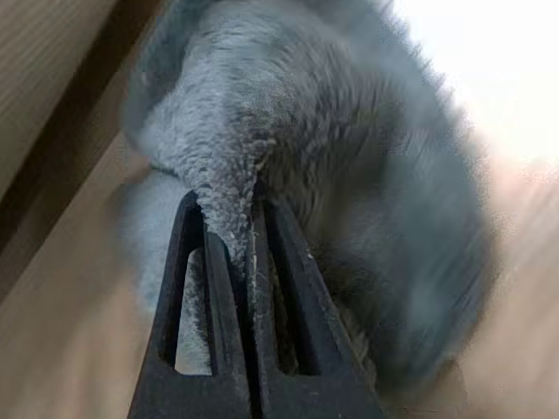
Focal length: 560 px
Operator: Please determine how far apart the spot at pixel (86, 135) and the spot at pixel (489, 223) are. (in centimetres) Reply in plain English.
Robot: The estimated distance from the spot at pixel (489, 223) to the spot at pixel (86, 135) is 13.5 cm.
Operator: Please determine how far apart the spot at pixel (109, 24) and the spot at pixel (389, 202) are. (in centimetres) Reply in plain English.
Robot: The estimated distance from the spot at pixel (389, 202) to the spot at pixel (109, 24) is 11.8 cm.
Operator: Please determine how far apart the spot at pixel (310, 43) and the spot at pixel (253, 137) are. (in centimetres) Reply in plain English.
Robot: The estimated distance from the spot at pixel (253, 137) to the spot at pixel (310, 43) is 3.8 cm.
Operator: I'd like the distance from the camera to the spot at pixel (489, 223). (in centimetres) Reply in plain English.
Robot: From the viewpoint of this photo, the spot at pixel (489, 223) is 16.4 cm away.
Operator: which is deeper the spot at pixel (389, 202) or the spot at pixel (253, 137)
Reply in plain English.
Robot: As for the spot at pixel (389, 202) and the spot at pixel (253, 137), the farther away is the spot at pixel (389, 202).
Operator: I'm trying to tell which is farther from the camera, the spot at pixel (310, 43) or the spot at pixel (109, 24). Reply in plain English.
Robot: As for the spot at pixel (310, 43) and the spot at pixel (109, 24), the farther away is the spot at pixel (109, 24).
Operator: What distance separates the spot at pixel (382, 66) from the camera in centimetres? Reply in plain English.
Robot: The estimated depth of the spot at pixel (382, 66) from the camera is 16.8 cm.
